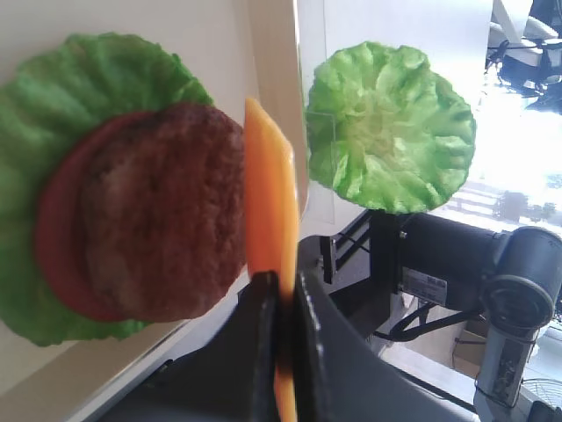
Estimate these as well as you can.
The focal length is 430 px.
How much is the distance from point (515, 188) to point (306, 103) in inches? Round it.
168

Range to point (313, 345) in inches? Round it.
3

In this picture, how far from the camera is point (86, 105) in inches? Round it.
6

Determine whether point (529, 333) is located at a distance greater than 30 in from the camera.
nope

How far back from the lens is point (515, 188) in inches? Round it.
157

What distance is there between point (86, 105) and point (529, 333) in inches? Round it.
17

